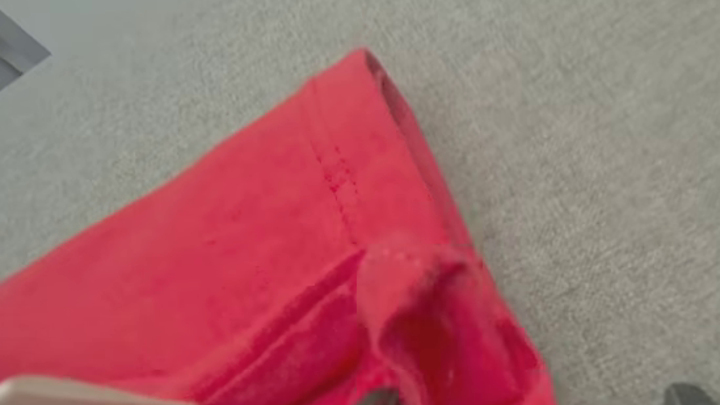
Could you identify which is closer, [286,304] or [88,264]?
[286,304]

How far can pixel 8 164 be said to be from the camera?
0.811ft

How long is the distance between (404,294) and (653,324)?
38mm

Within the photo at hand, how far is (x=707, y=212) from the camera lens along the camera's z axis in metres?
0.097

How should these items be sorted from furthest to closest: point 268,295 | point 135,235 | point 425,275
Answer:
point 135,235 > point 268,295 > point 425,275

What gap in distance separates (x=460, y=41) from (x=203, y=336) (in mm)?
84

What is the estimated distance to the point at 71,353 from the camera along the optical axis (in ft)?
0.461

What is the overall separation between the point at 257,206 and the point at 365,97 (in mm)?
29

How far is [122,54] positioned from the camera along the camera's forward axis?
0.827 ft

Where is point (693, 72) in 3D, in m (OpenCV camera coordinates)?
(0.060, -0.025, 0.115)

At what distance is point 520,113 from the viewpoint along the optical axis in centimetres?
13.0

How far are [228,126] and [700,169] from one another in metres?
0.120

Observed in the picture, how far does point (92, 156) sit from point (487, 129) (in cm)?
13.0

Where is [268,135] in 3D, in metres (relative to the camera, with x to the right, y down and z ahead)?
(-0.017, -0.013, 0.144)

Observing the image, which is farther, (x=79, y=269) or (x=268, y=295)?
(x=79, y=269)

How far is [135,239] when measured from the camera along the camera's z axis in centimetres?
15.0

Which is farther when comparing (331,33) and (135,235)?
(331,33)

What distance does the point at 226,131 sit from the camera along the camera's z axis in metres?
0.182

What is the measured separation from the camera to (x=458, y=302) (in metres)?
0.094

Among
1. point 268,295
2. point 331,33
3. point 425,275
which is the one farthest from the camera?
point 331,33

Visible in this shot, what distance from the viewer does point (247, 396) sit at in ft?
0.353

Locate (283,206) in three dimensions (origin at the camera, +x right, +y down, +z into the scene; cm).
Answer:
(-1.4, 0.1, 13.0)
